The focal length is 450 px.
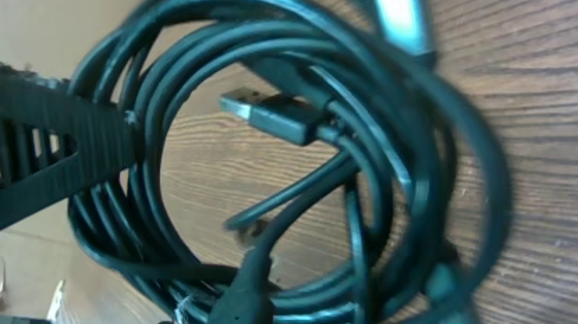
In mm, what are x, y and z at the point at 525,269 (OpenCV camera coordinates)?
(98, 45, 201)

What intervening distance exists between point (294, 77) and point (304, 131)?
1.4 cm

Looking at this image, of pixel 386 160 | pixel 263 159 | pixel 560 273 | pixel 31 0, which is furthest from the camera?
pixel 31 0

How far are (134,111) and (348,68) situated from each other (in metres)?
0.06

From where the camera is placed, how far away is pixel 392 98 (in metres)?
0.10

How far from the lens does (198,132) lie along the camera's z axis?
497mm

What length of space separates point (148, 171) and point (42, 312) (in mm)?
823

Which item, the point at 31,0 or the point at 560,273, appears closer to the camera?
the point at 560,273

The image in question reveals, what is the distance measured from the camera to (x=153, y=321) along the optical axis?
459 millimetres

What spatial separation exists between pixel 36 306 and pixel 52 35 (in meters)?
0.50

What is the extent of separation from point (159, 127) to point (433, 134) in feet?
0.23

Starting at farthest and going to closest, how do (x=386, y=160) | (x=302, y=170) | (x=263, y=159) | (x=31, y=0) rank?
(x=31, y=0) > (x=263, y=159) > (x=302, y=170) > (x=386, y=160)

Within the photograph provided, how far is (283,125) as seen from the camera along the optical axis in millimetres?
119

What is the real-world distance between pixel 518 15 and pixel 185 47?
191 millimetres

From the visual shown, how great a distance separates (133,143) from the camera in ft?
0.39

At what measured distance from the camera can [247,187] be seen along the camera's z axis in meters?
0.39

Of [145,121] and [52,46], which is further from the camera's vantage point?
[52,46]

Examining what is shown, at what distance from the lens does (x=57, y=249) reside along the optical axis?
0.79 metres

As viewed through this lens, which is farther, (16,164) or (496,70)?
(496,70)

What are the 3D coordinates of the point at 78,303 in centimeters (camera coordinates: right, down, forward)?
(-34.7, 23.5, 69.9)

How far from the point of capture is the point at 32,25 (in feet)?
2.49

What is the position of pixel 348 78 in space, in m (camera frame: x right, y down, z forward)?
(0.013, -0.018, 0.102)

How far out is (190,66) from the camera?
11.2cm
